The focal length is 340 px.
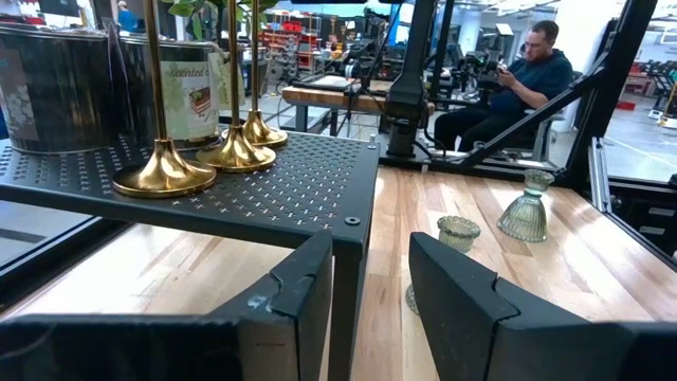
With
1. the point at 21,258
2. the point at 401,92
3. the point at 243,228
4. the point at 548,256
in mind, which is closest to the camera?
the point at 243,228

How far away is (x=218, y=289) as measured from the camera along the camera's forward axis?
0.402 metres

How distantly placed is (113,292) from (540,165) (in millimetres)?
892

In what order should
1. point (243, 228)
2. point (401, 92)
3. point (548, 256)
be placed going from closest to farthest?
1. point (243, 228)
2. point (548, 256)
3. point (401, 92)

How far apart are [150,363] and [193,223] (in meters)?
0.203

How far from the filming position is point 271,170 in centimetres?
30.8

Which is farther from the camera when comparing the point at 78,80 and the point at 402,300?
the point at 402,300

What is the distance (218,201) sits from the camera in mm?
243

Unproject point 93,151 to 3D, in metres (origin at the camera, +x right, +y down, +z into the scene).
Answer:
(-0.226, -0.039, 0.310)

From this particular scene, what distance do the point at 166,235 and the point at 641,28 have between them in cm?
95.4

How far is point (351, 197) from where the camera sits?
267mm

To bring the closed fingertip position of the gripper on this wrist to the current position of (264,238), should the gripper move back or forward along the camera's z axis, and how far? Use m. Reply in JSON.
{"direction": "forward", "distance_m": 0.107}

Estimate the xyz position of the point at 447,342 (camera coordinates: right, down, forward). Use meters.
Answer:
(0.024, 0.034, 0.078)

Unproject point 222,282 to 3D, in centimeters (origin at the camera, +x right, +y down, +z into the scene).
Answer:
(-14.4, 10.6, 41.6)

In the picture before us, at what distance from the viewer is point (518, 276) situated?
470 mm

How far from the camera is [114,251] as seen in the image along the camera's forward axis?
17.57 inches

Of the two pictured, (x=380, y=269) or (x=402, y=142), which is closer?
(x=380, y=269)

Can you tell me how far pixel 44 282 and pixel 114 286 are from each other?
0.073 metres

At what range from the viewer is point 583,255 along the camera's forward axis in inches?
21.08

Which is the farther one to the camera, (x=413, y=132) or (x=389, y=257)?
(x=413, y=132)

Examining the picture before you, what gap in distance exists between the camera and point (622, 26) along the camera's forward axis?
0.682 meters

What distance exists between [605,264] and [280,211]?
1.760 feet

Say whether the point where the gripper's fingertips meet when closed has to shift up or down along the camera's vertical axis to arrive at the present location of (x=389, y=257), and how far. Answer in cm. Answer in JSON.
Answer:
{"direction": "down", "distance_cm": 7.0}

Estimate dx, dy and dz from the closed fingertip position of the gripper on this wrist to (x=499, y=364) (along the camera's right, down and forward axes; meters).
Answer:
(0.017, 0.010, -0.052)

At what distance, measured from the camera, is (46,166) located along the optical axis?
0.888 ft

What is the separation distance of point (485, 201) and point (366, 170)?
1.511 ft

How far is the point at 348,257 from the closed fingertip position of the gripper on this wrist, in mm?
107
